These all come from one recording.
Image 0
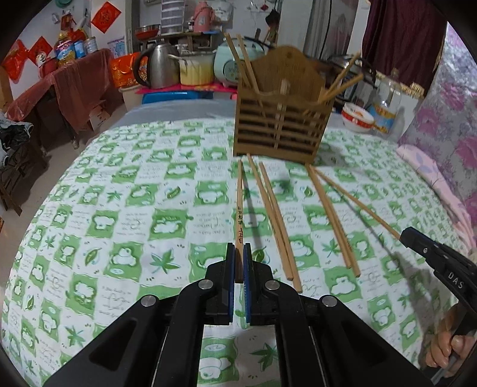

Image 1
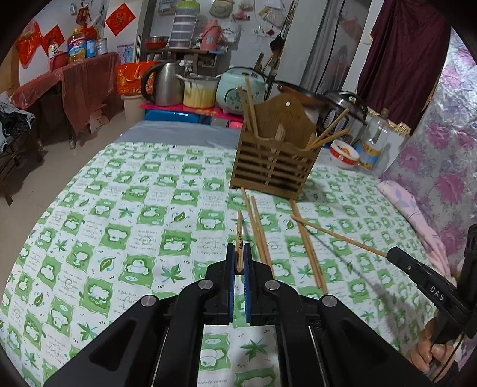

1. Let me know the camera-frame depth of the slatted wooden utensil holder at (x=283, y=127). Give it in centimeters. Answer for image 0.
26.9 centimetres
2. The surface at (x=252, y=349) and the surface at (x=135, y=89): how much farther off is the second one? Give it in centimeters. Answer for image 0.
118.4 centimetres
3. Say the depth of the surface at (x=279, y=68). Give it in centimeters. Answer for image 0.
24.7 centimetres
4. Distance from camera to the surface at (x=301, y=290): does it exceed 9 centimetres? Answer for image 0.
Yes
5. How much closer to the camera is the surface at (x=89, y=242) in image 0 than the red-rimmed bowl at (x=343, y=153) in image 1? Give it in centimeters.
39.8 centimetres
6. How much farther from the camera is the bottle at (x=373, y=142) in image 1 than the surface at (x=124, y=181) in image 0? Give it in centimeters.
33.5 centimetres
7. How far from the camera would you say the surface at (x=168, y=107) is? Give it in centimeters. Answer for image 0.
50.4 centimetres
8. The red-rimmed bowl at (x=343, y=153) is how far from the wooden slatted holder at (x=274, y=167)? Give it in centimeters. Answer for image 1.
38.5 centimetres
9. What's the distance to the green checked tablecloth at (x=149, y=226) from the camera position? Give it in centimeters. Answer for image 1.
24.2 centimetres
